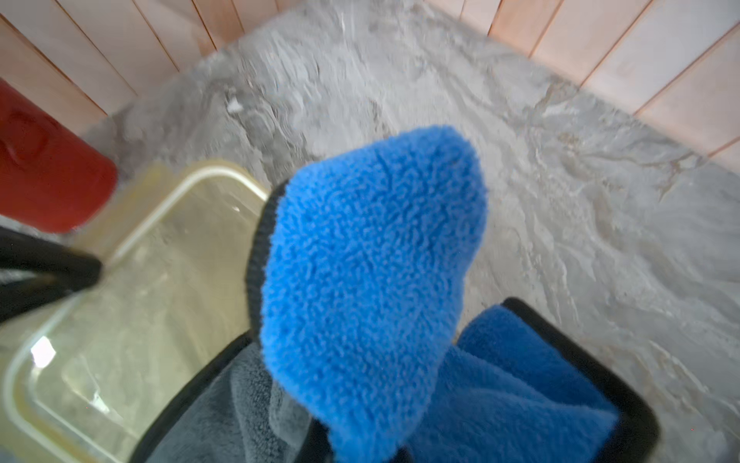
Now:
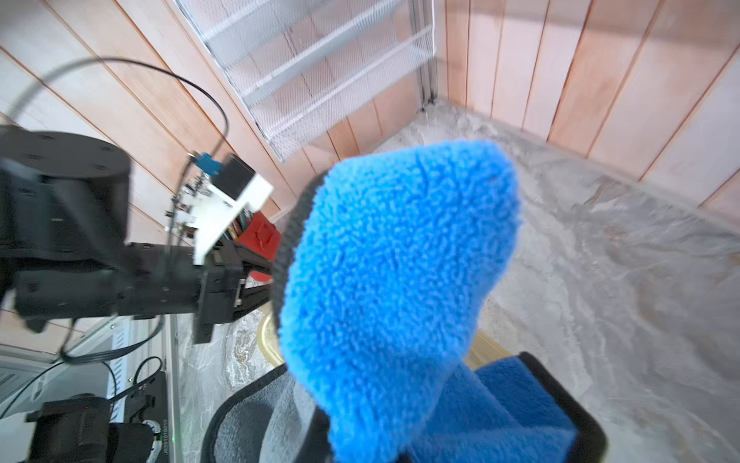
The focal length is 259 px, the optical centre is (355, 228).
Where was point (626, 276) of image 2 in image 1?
[582, 191]
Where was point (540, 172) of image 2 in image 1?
[486, 67]
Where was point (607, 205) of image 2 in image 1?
[558, 108]
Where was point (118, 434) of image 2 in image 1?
moved
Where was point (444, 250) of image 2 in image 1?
moved
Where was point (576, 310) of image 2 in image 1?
[533, 236]
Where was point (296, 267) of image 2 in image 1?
moved
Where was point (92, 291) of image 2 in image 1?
moved
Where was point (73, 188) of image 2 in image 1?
moved
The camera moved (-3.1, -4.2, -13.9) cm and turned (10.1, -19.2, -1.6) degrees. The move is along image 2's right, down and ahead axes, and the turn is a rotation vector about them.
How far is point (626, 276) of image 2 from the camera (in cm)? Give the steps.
Match in image 1: (582, 191)
Lens distortion: small
With the camera's turn undone = (582, 191) rotated by (-10.1, 19.2, 1.6) degrees = (807, 241)
Disparity in x = 807 − 626 = 181 px
Pixels from centre = 807 − 355 = 452 px
Depth = (focal length × move right − pixels from centre × move ahead) ÷ disparity = (259 × (-3.1) − 452 × (-13.9)) ÷ 181 = (-802.9 − (-6282.8)) ÷ 181 = 5479.9 ÷ 181 = 30.3 cm
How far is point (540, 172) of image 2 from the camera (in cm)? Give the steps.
Match in image 1: (486, 67)
Lens distortion: small, but non-square pixels can throw off triangulation
Depth ≈ 41.0 cm
